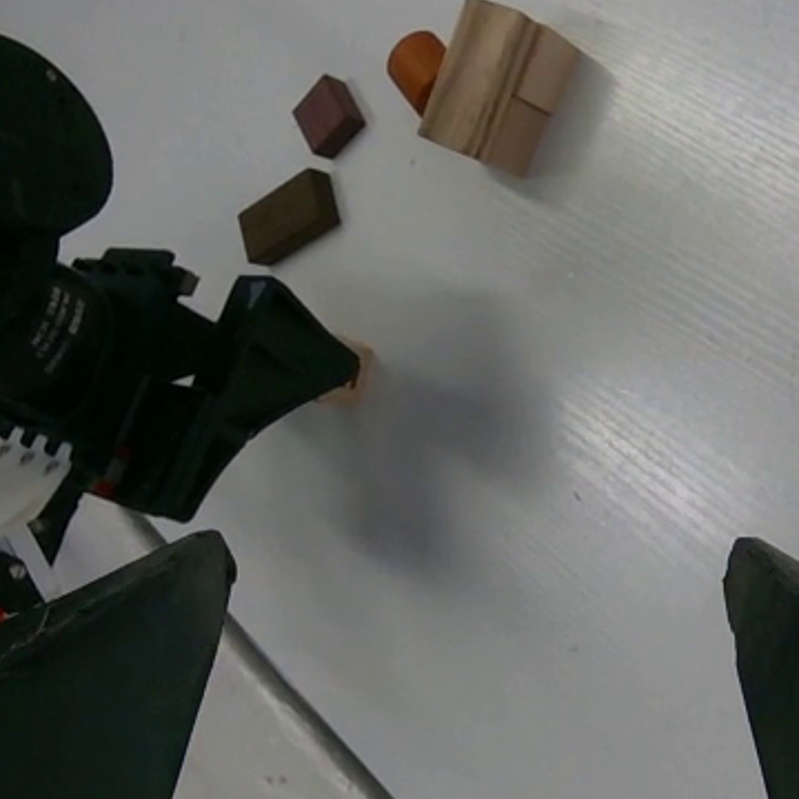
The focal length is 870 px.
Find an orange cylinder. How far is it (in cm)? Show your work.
Pixel: (416, 61)
Edge pixels: (403, 94), (425, 31)
Size in the image = √((425 - 403)² + (94 - 31)²) = 67 px
Real size ≈ 3.0 cm
Distance from the camera = focal length · real size / size in the image = 870 · 3.0 / 67 = 39.0 cm
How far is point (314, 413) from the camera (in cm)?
47.2
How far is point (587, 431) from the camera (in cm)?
38.2
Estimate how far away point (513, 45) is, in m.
0.35
